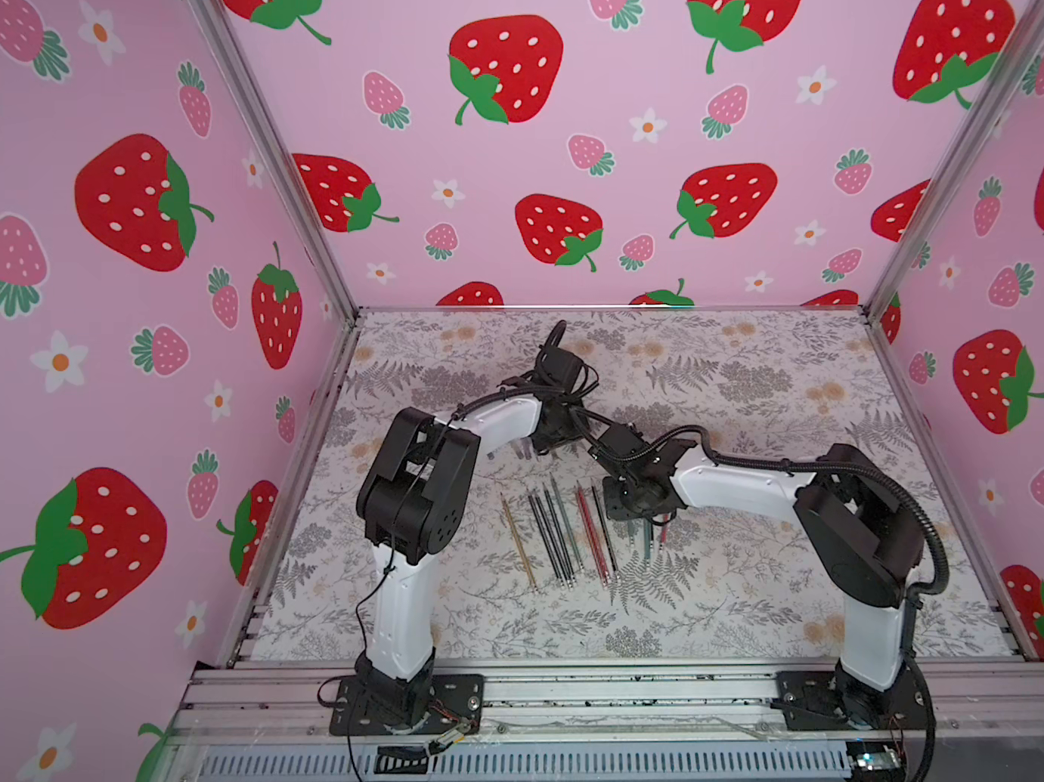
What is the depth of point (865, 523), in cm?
52.8
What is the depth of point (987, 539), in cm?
94.5
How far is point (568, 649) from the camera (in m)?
0.81
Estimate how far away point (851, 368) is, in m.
1.14
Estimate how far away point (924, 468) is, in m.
1.00
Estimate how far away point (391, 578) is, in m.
0.58
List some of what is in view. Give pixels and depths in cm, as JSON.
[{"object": "yellow pencil", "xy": [508, 511], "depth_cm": 94.1}, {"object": "red pencil", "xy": [599, 557], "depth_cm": 88.7}, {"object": "aluminium frame rail base", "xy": [243, 719], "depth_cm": 75.8}]
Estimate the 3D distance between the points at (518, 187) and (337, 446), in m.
0.59
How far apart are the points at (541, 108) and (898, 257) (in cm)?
79.1
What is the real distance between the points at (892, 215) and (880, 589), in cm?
85.4
